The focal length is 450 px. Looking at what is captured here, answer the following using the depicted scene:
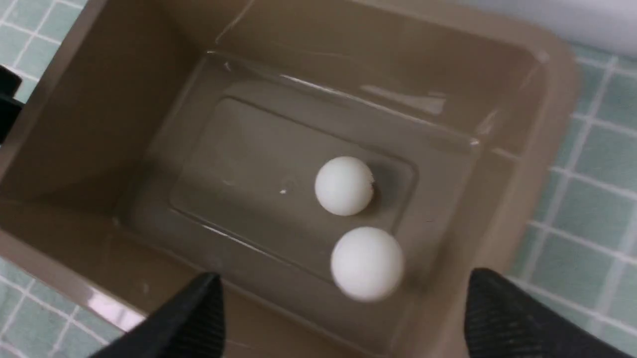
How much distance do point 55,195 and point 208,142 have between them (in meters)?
0.114

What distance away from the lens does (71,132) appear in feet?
1.000

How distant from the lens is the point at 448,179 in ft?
1.023

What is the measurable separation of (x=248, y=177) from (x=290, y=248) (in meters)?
0.066

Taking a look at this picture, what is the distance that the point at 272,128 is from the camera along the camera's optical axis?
0.354 metres

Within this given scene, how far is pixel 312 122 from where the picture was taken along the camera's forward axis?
0.347 m

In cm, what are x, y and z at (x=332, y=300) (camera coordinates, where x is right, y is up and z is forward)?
(0.3, -7.8, 31.0)

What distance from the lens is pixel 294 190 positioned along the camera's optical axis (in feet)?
1.105

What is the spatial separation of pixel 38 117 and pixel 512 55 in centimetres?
28.0

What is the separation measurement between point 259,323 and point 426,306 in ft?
0.343

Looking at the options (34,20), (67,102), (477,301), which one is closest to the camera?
(477,301)

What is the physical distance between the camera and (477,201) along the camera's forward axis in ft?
0.866

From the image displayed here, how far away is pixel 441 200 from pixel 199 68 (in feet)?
0.755

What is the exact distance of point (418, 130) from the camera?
32.6cm

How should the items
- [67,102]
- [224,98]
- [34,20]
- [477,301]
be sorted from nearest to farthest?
[477,301] → [67,102] → [224,98] → [34,20]

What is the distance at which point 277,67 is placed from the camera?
366mm

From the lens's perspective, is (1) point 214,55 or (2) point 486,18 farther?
(1) point 214,55

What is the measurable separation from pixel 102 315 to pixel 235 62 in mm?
228

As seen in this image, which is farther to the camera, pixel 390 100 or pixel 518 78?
pixel 390 100

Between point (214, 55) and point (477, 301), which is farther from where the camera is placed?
point (214, 55)

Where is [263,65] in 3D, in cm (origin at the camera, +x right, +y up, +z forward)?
(-5.4, 10.0, 37.2)

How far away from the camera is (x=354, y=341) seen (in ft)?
0.981

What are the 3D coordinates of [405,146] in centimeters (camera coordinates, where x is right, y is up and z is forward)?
(5.6, 2.9, 32.4)
